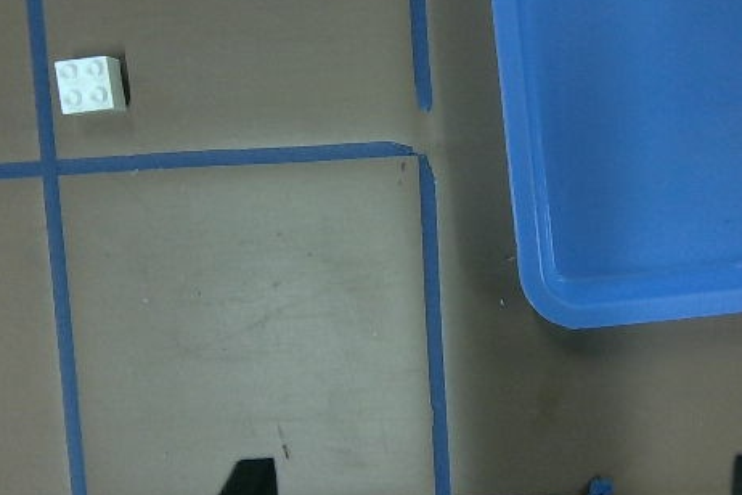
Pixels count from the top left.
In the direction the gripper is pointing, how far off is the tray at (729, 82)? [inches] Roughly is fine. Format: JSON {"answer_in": 13}
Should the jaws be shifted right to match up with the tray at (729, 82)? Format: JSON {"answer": true}
